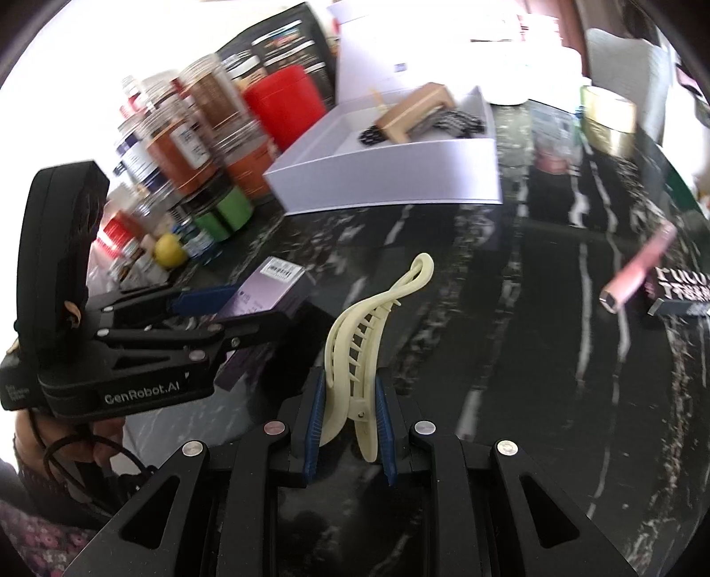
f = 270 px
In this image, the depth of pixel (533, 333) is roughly 126 mm.
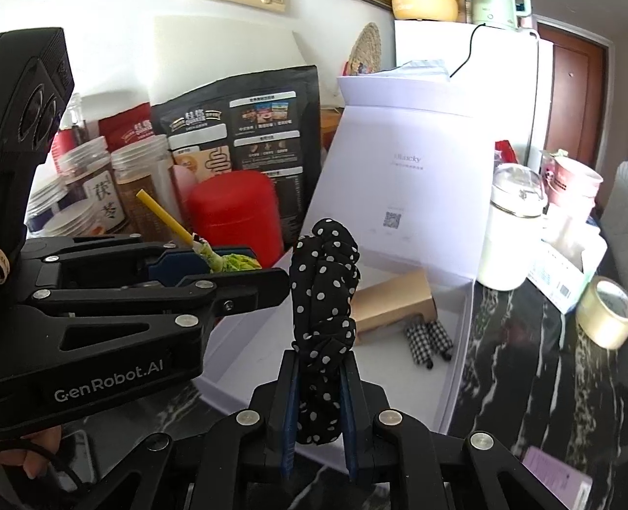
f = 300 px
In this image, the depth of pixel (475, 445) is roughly 55 mm.
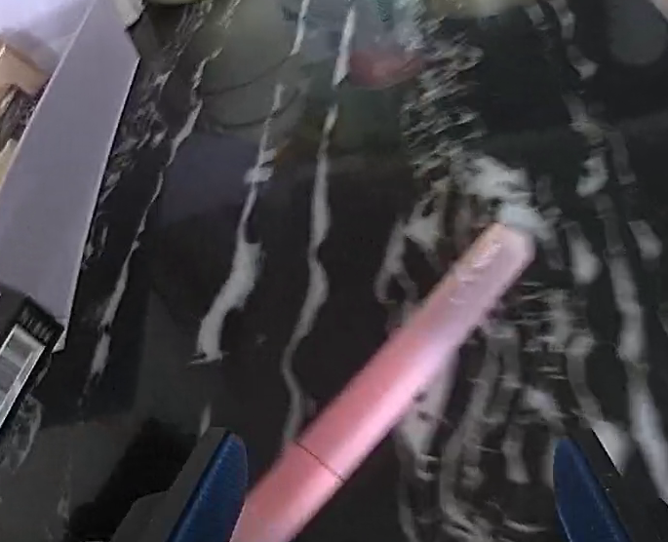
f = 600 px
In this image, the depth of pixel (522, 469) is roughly 148 mm.
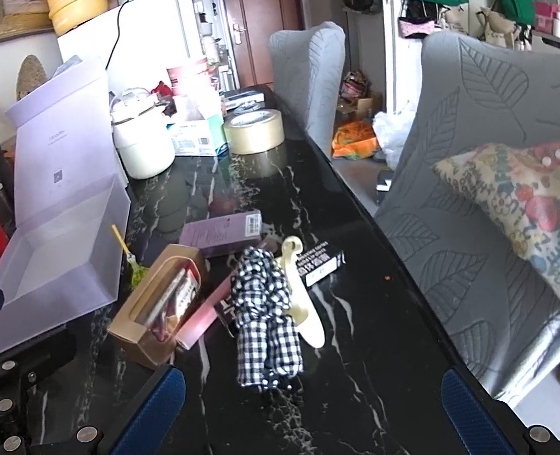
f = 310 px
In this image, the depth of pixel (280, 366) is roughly 176 mm.
